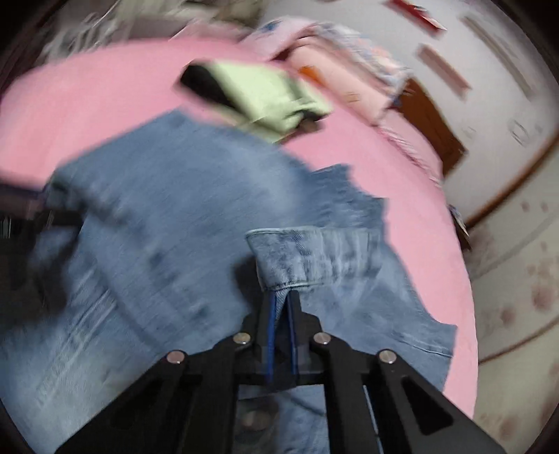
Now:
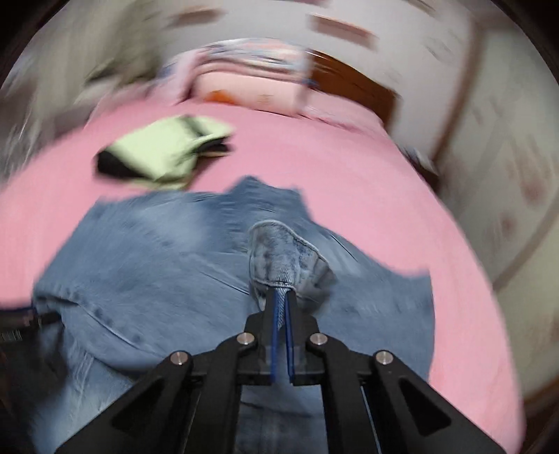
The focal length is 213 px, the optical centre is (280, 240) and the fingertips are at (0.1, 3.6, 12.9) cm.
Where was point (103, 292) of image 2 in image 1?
[162, 217]
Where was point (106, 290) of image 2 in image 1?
[168, 215]
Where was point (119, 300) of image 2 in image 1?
[183, 236]
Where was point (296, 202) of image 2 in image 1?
[375, 213]
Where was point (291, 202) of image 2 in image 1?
[371, 210]
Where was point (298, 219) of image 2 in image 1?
[374, 230]
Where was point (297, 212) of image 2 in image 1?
[375, 223]
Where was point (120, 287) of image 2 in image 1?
[187, 218]
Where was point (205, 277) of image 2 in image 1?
[288, 247]
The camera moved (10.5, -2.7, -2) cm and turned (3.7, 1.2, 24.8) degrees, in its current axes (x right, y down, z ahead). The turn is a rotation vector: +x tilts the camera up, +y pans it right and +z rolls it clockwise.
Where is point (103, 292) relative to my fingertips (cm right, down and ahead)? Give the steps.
In image 1: (162, 217)
Lens distortion: too large to triangulate
Depth by eye ≈ 17.7 cm
Right of the camera ≈ -20.3 cm
Down from the camera ≈ 6.0 cm
Offset = (right, down, depth) − fingertips = (-20.3, 6.0, 17.7) − (0.1, 3.6, 12.9) = (-20.4, 2.4, 4.8) cm
Is that point where the fingertips would close? no
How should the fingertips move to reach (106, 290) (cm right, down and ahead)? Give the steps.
In image 1: (168, 215)
Lens distortion: too large to triangulate
Depth by eye ≈ 18.2 cm
Right of the camera ≈ -20.2 cm
Down from the camera ≈ 5.8 cm
Offset = (right, down, depth) − fingertips = (-20.2, 5.8, 18.2) − (0.1, 3.6, 12.9) = (-20.3, 2.2, 5.3) cm
Is that point where the fingertips would close? no
